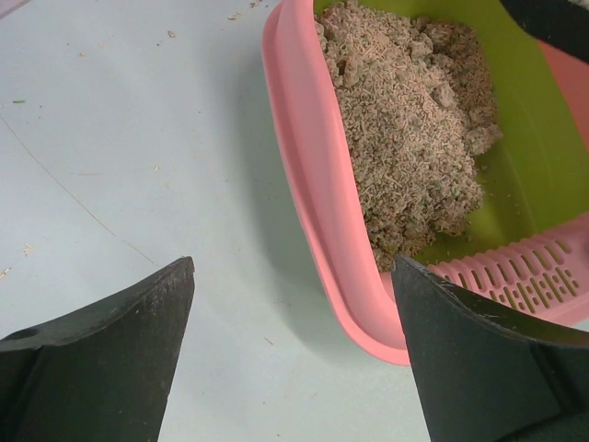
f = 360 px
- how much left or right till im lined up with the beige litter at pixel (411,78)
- For the beige litter at pixel (411,78): 126 millimetres right.
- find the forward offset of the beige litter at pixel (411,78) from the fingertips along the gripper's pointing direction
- 282 millimetres along the approach axis.
